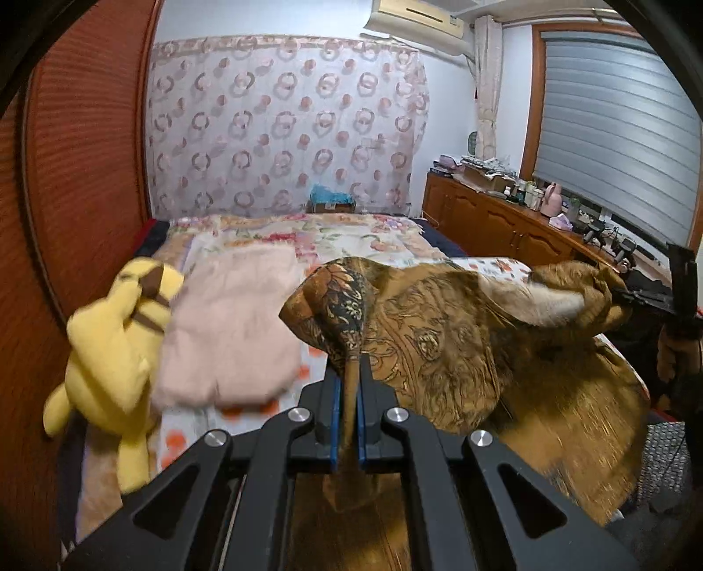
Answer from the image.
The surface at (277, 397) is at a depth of 22.6cm.
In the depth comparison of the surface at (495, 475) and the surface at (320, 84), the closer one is the surface at (495, 475).
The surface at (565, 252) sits 110.8cm from the camera.
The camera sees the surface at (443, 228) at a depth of 219.9cm.
